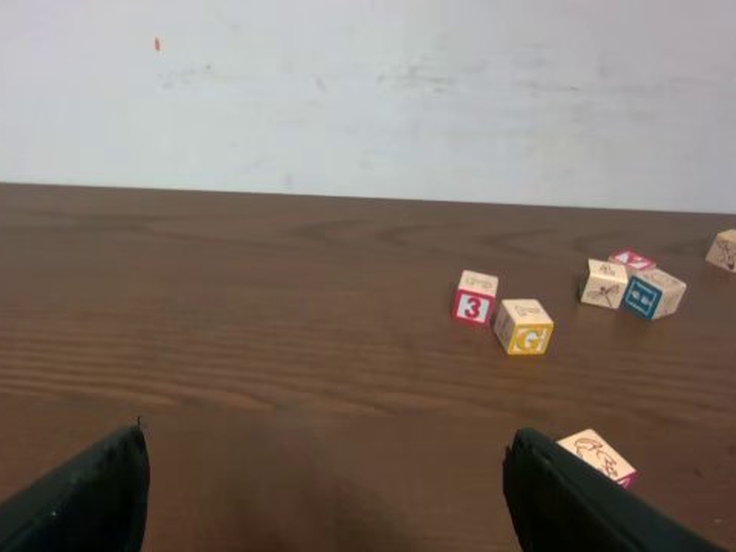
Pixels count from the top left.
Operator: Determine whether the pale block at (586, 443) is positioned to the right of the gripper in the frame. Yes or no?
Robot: yes
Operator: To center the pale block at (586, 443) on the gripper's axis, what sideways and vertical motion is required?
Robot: 13.8 centimeters right and 12.5 centimeters down
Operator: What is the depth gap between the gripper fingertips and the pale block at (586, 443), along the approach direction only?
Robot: roughly 12.8 centimeters
